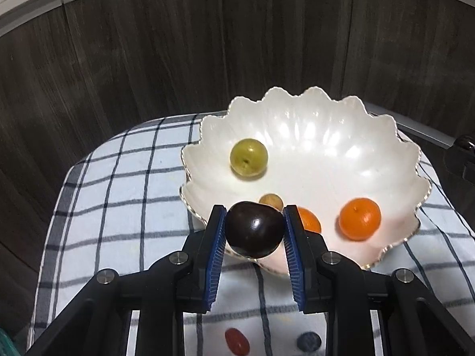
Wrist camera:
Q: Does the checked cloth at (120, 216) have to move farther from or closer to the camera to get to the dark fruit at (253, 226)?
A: closer
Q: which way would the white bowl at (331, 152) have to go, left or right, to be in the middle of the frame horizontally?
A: left
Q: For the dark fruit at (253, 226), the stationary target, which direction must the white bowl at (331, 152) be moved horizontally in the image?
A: left
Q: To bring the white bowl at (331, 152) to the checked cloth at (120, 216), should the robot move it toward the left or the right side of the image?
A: left
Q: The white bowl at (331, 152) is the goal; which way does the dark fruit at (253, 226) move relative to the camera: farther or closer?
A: farther
